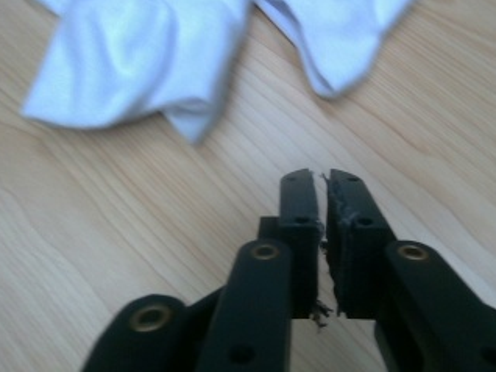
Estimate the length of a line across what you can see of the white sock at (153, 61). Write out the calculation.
Actual size ≈ 8.4 cm
Opposite edges: (49, 50), (228, 70)
Size in the image = √((228 - 49)² + (70 - 50)²) = 180 px
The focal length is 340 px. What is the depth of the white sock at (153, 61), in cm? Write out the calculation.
Distance = focal length · actual size / size in the image = 340 · 8.4 / 180 = 15.9 cm
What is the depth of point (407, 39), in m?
0.181
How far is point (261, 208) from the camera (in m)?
0.141
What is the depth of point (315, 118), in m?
0.160
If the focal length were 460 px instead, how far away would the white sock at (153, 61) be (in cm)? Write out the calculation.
Distance = focal length · actual size / size in the image = 460 · 8.4 / 180 = 21.5 cm
